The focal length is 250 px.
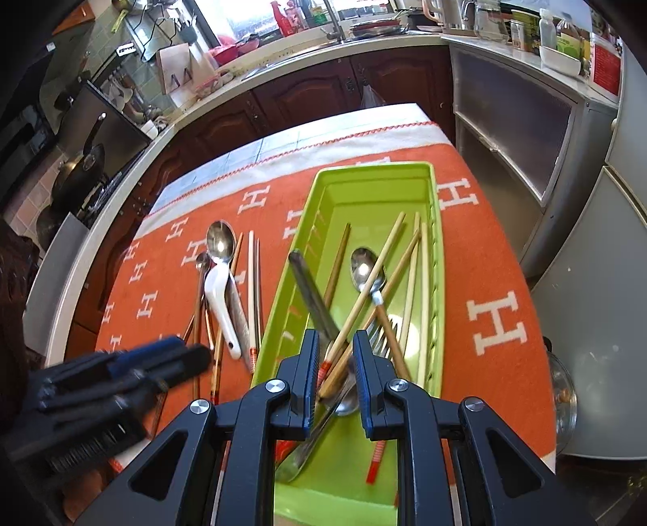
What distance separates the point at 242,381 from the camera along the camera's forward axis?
203 mm

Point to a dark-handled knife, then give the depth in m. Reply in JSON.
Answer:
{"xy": [311, 299], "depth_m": 0.186}

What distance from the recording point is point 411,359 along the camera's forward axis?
0.567ft

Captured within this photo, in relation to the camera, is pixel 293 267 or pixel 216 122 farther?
pixel 216 122

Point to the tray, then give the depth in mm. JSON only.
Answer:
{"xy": [375, 172], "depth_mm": 235}

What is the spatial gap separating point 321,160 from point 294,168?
0.140 feet

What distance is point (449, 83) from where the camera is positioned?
676 mm

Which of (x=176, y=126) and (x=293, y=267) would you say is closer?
(x=293, y=267)

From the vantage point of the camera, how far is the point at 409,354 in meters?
0.175

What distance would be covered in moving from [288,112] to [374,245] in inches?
33.14

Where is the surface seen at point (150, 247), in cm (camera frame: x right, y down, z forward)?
(-36.5, -6.0, 39.0)

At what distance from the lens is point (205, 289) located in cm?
25.2

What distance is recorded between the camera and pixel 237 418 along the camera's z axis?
0.204ft

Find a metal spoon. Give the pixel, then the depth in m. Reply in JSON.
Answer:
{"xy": [366, 268], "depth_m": 0.210}

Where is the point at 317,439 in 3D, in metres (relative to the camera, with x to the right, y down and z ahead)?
(-0.013, 0.121, 0.157)

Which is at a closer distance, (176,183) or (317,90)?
(176,183)

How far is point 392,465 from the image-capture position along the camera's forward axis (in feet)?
0.447

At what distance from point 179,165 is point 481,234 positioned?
1.020 metres

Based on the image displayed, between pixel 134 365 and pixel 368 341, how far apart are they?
12.1cm

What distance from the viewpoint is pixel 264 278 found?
257 millimetres
